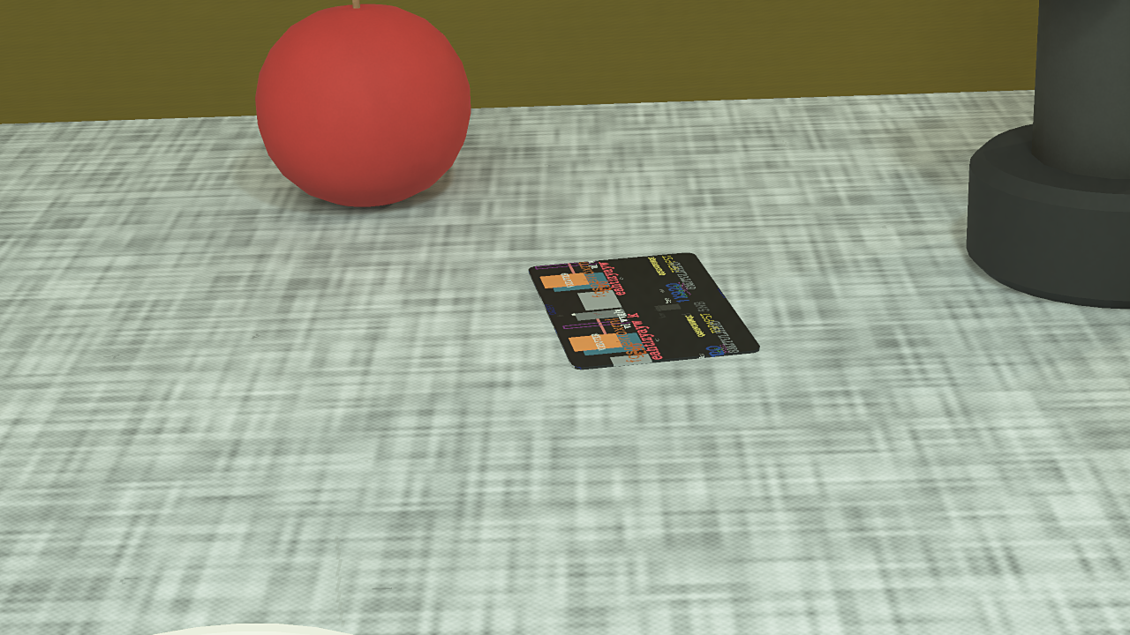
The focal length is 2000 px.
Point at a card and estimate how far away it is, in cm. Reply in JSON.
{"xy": [639, 311], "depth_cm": 59.2}
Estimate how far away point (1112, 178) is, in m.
0.58
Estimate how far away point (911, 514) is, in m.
0.47
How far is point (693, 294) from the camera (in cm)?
60.5
